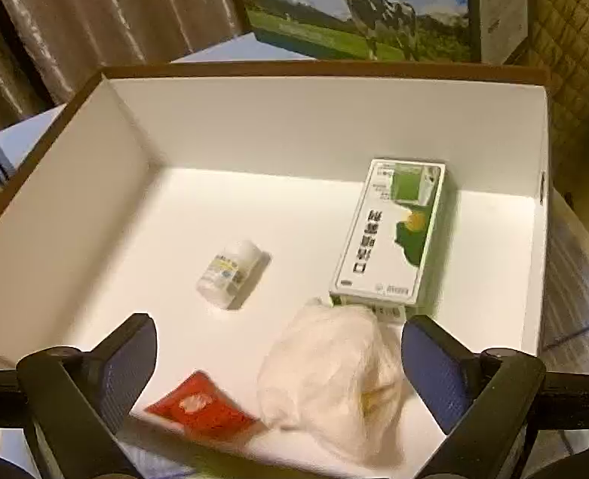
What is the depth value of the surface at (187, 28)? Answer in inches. 60.4 in
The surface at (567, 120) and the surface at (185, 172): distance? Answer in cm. 53.7 cm
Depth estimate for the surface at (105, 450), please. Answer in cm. 6.7 cm
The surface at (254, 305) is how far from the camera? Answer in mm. 399 mm
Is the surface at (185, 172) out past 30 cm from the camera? Yep
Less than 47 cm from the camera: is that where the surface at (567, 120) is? Nope
